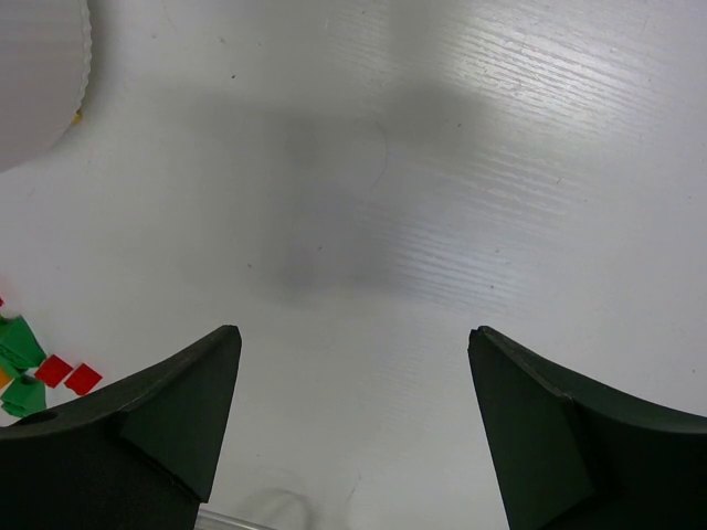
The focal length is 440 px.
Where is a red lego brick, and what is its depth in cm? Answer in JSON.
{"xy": [52, 370], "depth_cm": 28.5}
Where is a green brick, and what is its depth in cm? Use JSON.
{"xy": [20, 350], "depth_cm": 27.3}
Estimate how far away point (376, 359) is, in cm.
25.5
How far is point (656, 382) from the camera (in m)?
0.240
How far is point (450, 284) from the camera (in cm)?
22.6
